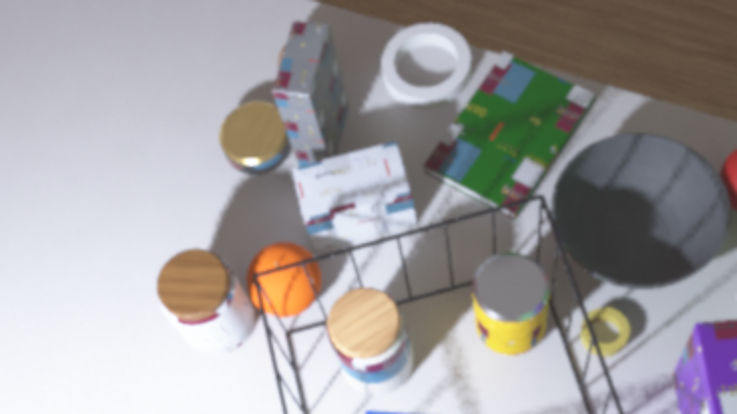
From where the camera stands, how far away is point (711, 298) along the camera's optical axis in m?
1.154

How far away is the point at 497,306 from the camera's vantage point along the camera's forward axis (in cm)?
106.0

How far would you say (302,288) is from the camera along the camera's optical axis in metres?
1.143

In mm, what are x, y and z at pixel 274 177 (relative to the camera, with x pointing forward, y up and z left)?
(1277, 34, 112)

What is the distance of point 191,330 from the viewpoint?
110.9 cm

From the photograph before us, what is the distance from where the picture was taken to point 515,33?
6.885 feet

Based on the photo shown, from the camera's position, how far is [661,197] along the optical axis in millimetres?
1202

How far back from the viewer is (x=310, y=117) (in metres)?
1.164

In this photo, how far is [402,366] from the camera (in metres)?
1.102

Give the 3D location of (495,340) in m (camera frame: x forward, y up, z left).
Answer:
(1.116, -0.137, -0.129)

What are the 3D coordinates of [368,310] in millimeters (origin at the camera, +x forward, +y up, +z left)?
(1049, -100, 1)

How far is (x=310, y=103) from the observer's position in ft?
3.729
